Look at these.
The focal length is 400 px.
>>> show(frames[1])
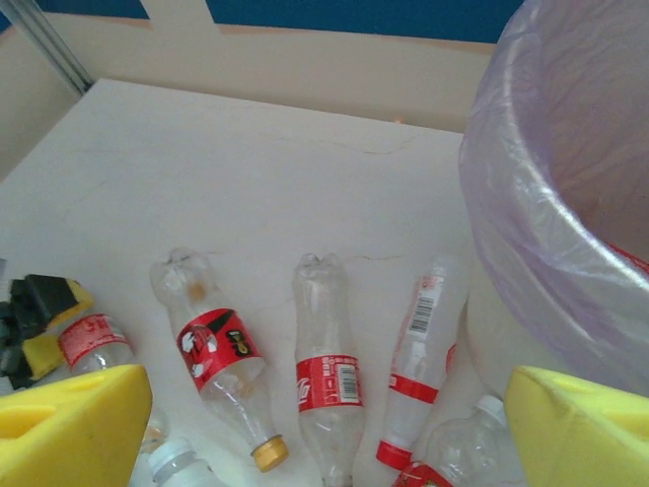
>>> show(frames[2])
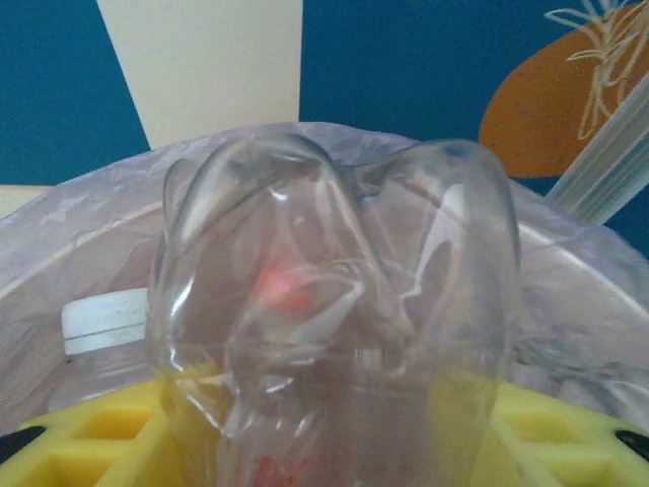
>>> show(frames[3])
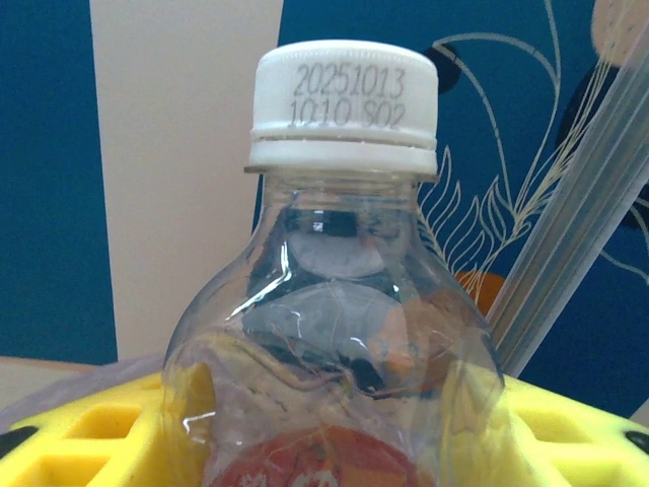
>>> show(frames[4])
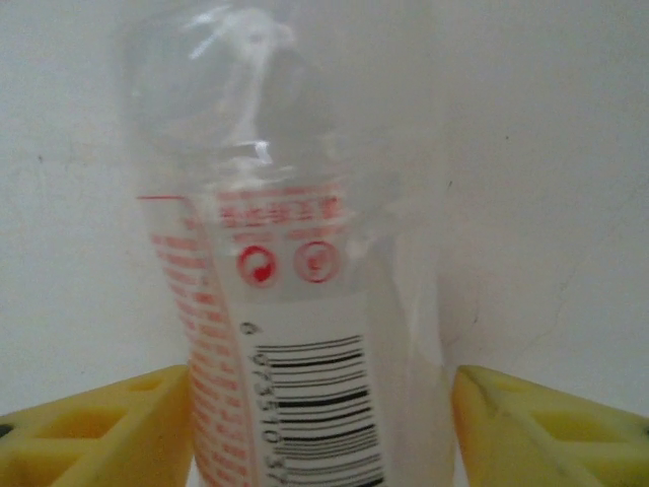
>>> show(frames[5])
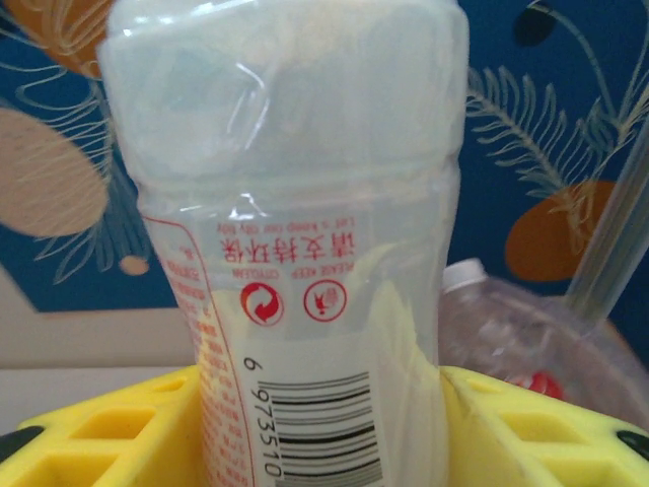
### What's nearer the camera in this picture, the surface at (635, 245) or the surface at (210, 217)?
the surface at (210, 217)

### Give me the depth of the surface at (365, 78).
around 6.0 centimetres

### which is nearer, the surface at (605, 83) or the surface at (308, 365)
the surface at (308, 365)

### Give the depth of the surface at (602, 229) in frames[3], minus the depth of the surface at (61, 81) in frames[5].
-6.2 centimetres

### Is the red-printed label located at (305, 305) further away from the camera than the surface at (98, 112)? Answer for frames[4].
nope

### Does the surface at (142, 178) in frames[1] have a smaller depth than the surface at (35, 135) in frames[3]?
nope

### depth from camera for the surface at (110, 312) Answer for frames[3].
around 38.9 centimetres

